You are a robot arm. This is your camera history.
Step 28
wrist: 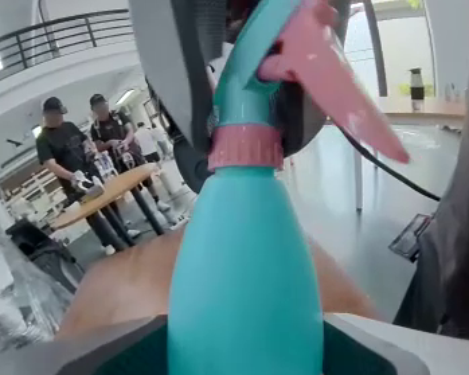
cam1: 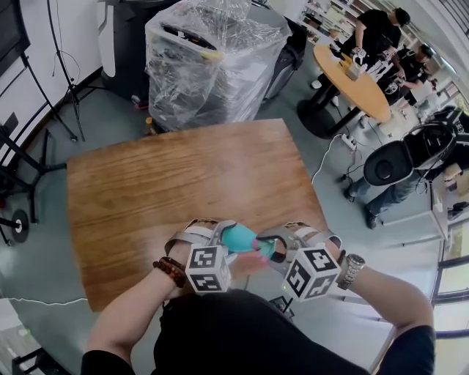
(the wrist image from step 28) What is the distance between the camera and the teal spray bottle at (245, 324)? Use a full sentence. From the lens, the teal spray bottle at (245, 324) is about 67 mm away.
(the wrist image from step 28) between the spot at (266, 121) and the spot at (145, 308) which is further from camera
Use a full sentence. As for the spot at (266, 121) and the spot at (145, 308), the farther away is the spot at (145, 308).
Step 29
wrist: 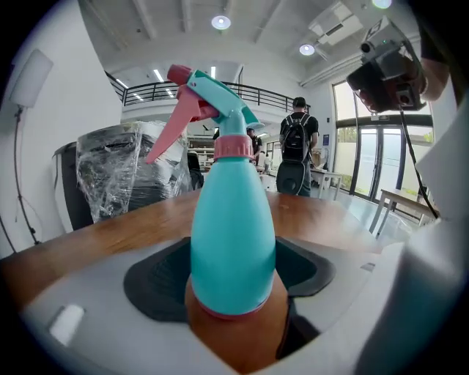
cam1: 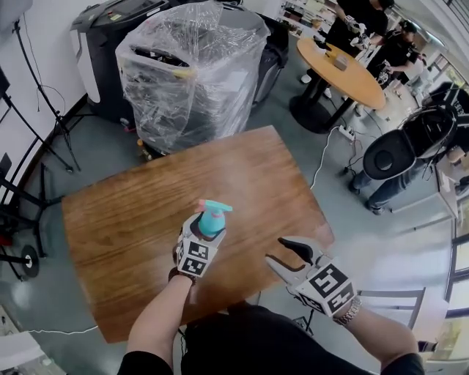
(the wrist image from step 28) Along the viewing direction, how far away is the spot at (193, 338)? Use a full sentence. The distance from the camera to the spot at (193, 338) comes out to 71 mm.
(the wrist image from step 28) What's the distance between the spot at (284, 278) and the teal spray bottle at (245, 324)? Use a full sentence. As the crow flies, the spot at (284, 278) to the teal spray bottle at (245, 324) is 24 mm.
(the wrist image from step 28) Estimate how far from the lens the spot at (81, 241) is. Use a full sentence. By my estimate, the spot at (81, 241) is 2849 mm from the camera.
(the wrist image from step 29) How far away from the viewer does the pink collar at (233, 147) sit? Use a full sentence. The pink collar at (233, 147) sits 70 mm from the camera.
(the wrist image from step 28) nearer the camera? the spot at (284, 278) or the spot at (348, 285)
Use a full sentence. In the depth comparison of the spot at (284, 278) and the spot at (348, 285), the closer one is the spot at (284, 278).
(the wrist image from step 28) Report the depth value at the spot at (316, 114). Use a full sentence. The depth of the spot at (316, 114) is 80 mm.
